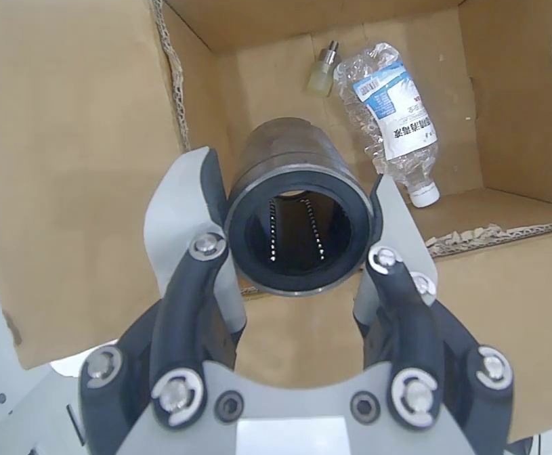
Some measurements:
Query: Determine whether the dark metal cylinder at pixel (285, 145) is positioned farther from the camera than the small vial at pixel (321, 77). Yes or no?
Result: No
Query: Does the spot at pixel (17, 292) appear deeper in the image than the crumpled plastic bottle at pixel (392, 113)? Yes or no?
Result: No
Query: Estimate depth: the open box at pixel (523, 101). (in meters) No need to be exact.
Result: 0.26
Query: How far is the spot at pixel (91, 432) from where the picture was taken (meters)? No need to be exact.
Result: 0.07
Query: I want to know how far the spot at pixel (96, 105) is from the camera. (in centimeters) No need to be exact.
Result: 20
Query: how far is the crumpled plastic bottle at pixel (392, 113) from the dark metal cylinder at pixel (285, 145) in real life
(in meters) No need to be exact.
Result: 0.24
